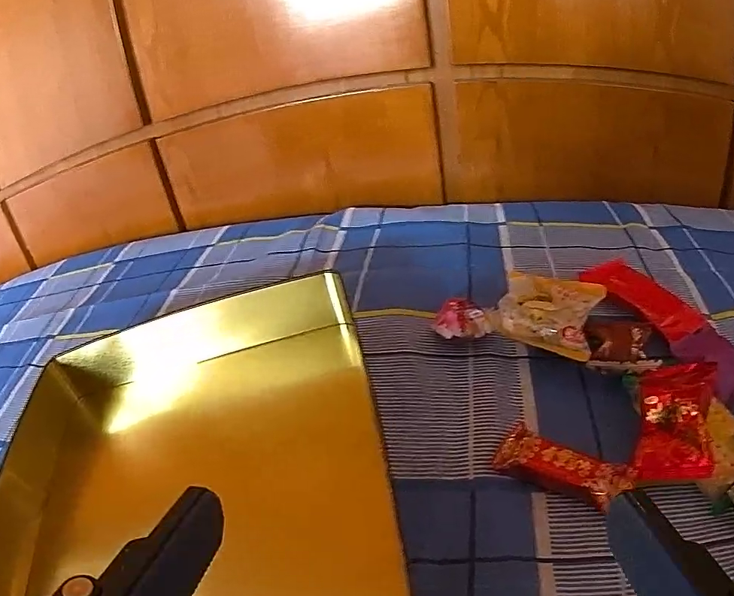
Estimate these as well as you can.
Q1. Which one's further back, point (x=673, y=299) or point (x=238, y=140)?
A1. Point (x=238, y=140).

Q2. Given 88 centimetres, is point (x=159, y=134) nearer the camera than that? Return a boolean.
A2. True

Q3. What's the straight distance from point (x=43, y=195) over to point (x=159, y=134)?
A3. Approximately 27.6 centimetres.

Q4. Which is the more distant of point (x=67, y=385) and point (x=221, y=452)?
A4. Point (x=67, y=385), by depth.

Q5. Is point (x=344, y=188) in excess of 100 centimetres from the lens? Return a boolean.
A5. False

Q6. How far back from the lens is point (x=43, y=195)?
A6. Estimated at 63.0 centimetres.

